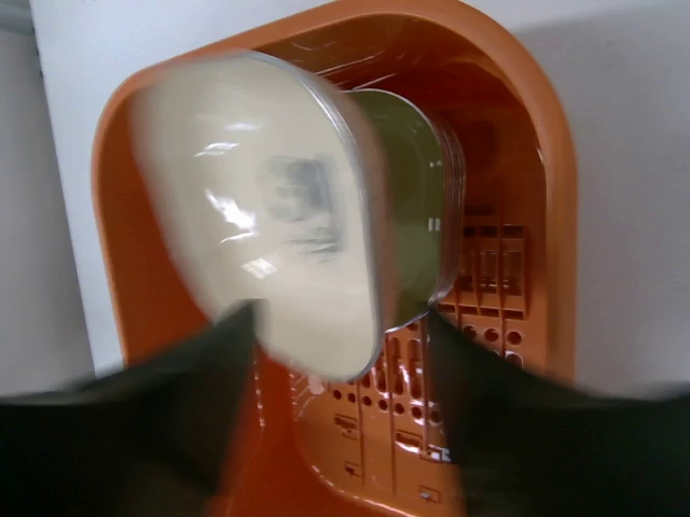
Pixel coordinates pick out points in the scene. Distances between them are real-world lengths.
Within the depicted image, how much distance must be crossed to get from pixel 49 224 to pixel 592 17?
74.3cm

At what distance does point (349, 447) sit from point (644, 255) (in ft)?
0.951

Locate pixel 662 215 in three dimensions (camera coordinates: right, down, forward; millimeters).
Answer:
(185, -24, 252)

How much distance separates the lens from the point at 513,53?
128 millimetres

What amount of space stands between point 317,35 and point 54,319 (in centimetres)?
70.4

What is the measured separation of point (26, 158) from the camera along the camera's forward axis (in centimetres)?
62.1

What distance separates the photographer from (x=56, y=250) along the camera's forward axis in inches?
26.08

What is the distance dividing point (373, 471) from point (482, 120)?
313 millimetres

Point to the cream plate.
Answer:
(270, 215)

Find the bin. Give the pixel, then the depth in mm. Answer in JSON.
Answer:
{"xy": [518, 269], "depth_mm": 282}

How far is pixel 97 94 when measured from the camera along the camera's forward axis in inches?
20.42

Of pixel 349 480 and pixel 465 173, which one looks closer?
pixel 465 173

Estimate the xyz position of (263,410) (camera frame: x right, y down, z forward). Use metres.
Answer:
(-0.023, 0.040, 0.108)

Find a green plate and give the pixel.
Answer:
[415, 215]

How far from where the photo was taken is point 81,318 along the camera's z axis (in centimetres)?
70.0

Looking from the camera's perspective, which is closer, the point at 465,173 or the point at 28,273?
the point at 465,173

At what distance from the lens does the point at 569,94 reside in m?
0.264

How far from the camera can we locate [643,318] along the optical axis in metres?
0.268

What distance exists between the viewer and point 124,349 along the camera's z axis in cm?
28.6

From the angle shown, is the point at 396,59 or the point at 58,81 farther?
the point at 58,81
